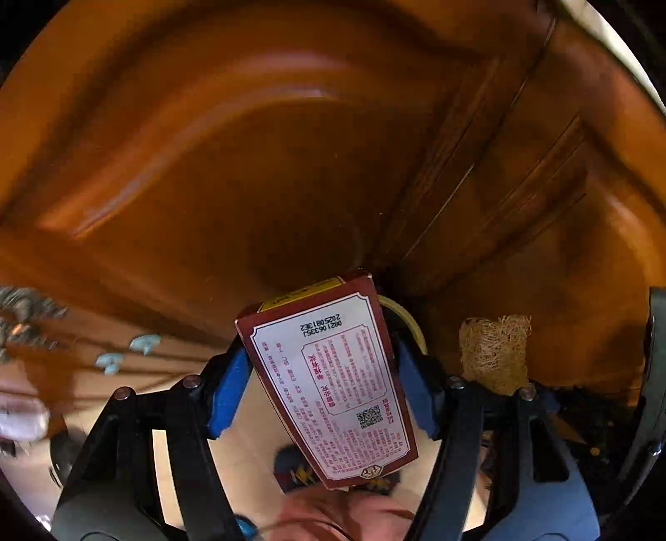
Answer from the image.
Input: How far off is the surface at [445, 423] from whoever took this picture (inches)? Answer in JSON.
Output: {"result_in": 2.5}
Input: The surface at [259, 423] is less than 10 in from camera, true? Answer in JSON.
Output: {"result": false}
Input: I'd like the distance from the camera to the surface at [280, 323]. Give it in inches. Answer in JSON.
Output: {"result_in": 4.0}
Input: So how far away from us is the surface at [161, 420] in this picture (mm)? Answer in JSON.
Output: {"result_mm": 61}
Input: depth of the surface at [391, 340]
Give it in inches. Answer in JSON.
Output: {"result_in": 4.2}
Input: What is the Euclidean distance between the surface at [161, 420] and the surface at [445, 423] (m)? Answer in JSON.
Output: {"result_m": 0.093}
